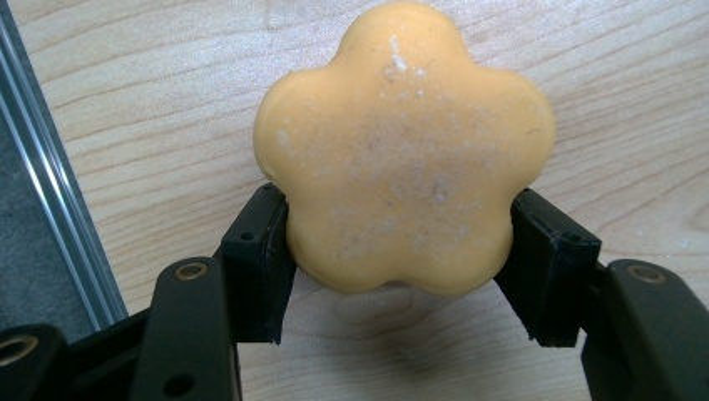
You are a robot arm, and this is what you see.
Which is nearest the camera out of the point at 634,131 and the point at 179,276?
The point at 179,276 is closer.

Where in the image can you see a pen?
There isn't a pen in this view.

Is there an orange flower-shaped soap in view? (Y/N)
Y

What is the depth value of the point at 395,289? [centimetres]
It's 11.1 centimeters away.

